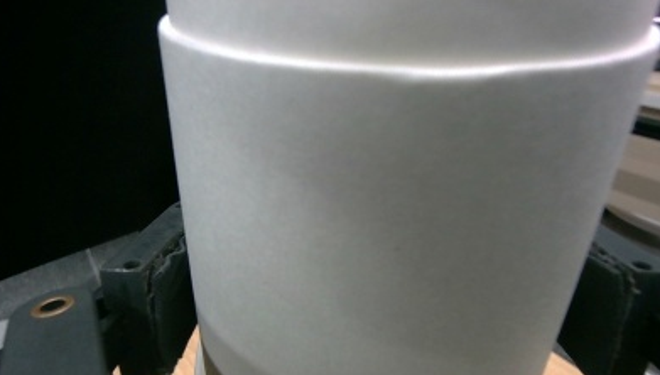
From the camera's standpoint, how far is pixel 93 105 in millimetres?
1340

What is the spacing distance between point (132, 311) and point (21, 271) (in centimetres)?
190.8

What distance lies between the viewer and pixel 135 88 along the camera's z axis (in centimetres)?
139.4

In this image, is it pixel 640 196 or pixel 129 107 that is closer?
pixel 640 196

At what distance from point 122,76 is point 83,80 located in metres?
0.123

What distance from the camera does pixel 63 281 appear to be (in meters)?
1.530

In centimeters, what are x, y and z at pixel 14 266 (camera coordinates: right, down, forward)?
(-126.3, 31.5, 146.4)

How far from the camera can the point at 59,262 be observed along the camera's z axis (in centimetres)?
160.7

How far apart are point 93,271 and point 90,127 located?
640 mm

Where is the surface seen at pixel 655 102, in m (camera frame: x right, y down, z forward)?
(0.936, -0.245, 1.042)

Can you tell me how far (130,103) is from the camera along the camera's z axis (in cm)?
141.1

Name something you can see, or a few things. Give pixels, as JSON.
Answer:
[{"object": "cup", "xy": [414, 196]}]

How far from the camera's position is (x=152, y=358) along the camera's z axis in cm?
7.0

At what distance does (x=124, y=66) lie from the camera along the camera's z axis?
4.380 feet

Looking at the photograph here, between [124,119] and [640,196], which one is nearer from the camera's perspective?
[640,196]

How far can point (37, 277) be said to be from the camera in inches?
60.29

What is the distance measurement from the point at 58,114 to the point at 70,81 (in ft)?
0.410

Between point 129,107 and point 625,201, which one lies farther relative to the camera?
point 129,107
